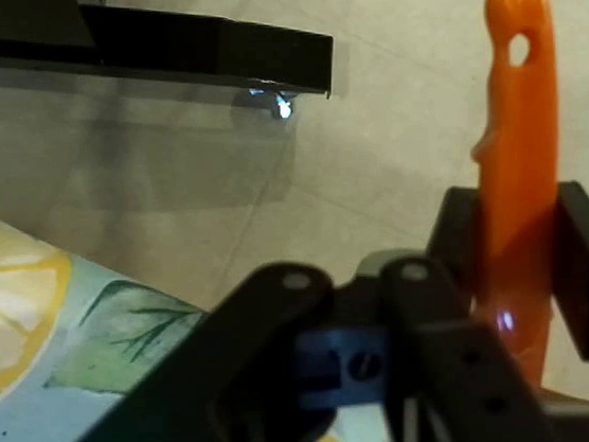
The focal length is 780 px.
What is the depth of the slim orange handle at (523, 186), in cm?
16.0
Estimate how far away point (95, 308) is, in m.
0.224
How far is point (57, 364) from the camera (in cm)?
21.9
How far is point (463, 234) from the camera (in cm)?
14.4
